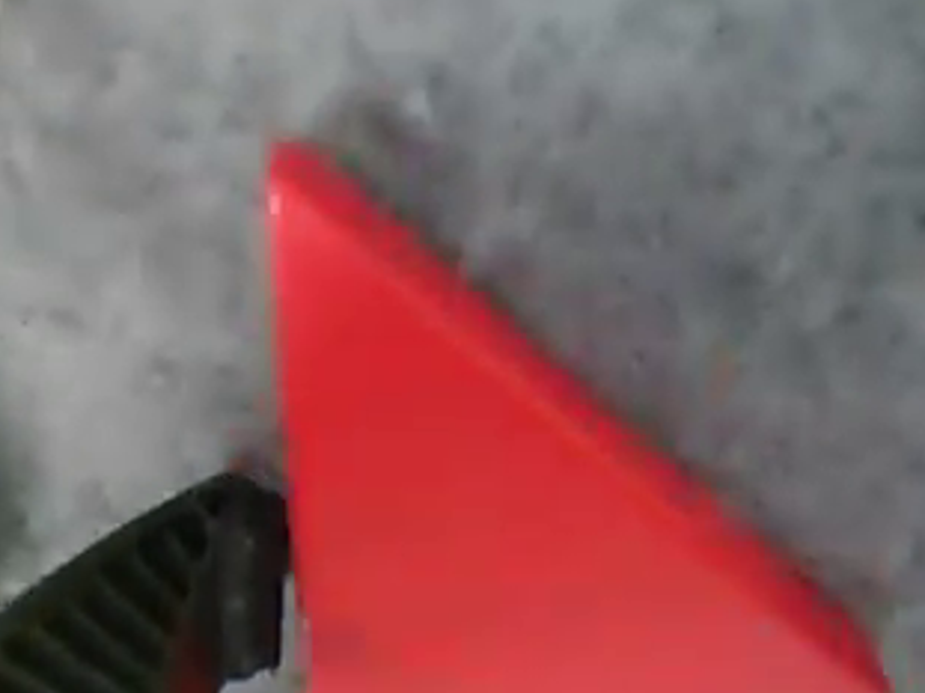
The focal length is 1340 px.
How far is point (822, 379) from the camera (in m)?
0.103
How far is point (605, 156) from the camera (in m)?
0.095
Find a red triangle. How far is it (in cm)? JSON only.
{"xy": [566, 664], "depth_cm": 10.6}
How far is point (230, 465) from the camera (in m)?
0.109
